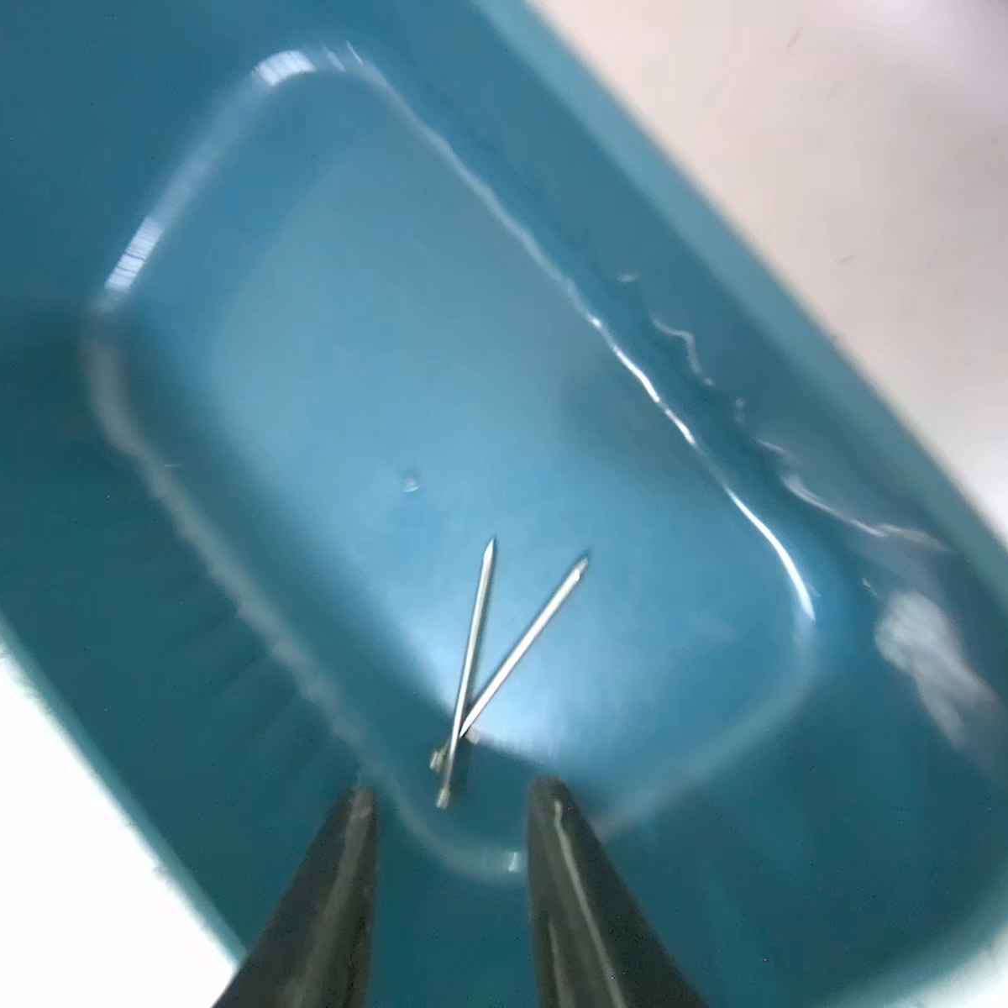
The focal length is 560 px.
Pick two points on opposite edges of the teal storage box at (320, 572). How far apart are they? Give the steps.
Actual size ≈ 16.6 cm
Edges: (67, 732), (779, 285)
Size in pixels = √((779 − 67)² + (732 − 285)²) = 841 px
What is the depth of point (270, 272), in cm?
17.1
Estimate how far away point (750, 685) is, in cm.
14.8
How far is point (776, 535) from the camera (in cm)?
14.2
